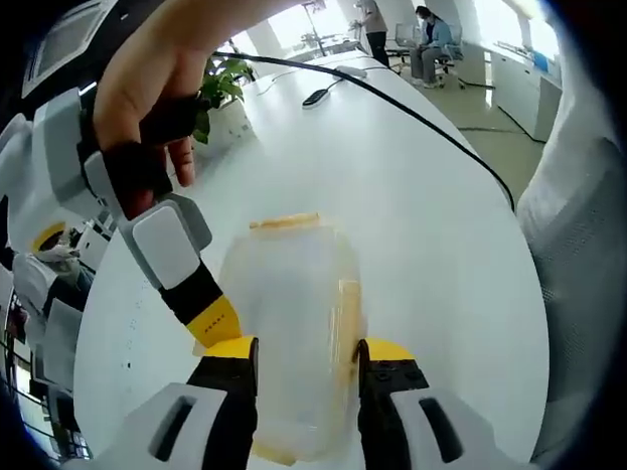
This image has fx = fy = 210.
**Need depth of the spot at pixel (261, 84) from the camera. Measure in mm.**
roughly 1143mm

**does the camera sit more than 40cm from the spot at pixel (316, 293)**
no

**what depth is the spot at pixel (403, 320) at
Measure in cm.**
roughly 16.3cm

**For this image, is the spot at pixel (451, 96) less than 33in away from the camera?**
no

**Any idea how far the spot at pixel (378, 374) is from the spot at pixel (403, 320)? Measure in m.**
roughly 0.109m

